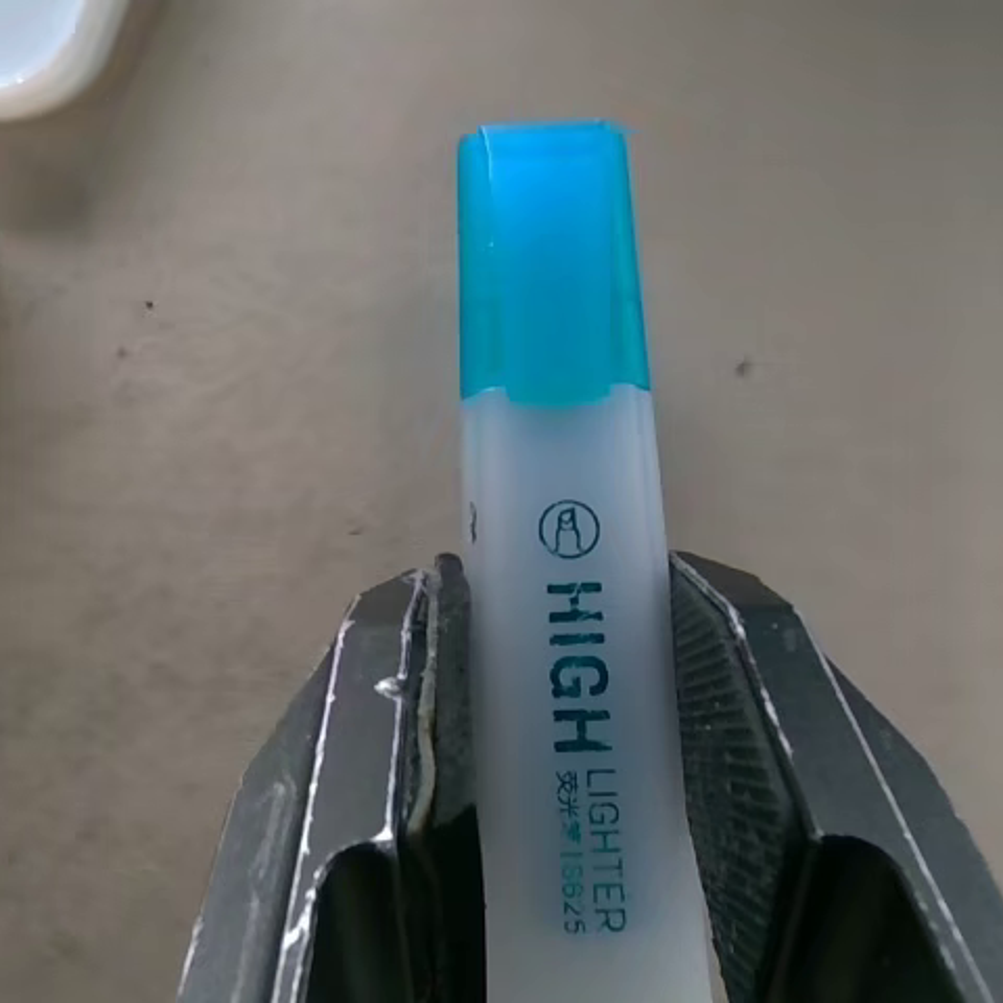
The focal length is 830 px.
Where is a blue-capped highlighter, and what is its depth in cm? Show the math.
Pixel: (554, 260)
Edges: (469, 571), (665, 561)
Apparent size = sqrt((665 - 469)**2 + (571 - 561)**2) = 196 px
Real size ~ 2.2 cm
Distance from the camera = focal length * real size / apparent size = 830 * 2.2 / 196 = 9.3 cm
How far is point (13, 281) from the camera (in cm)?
11.9
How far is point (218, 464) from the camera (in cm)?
11.5
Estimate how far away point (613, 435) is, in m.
0.094
